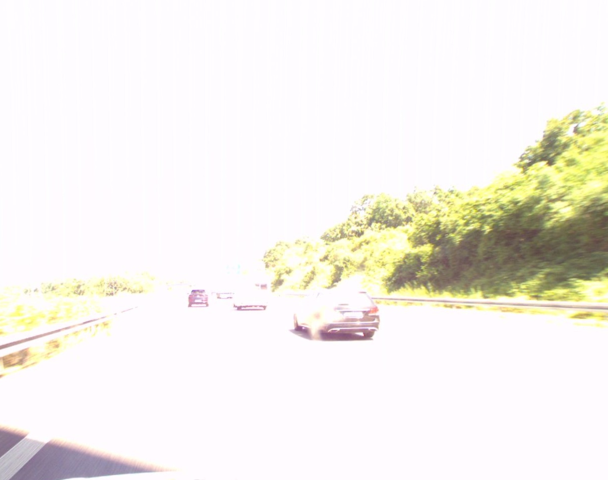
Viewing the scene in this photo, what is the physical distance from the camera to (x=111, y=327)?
1488cm

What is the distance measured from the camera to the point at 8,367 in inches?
331

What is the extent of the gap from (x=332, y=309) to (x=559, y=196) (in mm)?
20694

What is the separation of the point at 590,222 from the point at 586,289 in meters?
3.75

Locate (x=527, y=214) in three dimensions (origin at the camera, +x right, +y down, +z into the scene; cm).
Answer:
(1145, -111, 3003)

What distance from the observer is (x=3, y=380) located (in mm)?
7215

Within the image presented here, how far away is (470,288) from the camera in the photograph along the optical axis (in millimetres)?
33232

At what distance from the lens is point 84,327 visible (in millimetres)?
12939

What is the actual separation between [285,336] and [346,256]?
48.8m

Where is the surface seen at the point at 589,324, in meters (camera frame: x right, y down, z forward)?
(9.05, 2.91, 18.55)

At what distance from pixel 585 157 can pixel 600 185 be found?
282 inches

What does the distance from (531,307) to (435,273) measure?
1680cm

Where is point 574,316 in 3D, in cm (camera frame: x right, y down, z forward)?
(1024, 315, 2201)

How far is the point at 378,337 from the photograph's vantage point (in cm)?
1440

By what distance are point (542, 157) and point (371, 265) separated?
892 inches

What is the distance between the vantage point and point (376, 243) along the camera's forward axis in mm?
63905

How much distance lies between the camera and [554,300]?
2486cm

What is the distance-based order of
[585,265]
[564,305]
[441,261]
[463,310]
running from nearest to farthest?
[564,305]
[585,265]
[463,310]
[441,261]

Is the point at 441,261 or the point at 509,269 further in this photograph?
the point at 441,261

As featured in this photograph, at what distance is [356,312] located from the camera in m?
13.1

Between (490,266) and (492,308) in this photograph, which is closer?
(492,308)

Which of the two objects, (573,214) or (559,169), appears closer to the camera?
(573,214)

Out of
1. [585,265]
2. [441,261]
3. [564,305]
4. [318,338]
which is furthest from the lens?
[441,261]
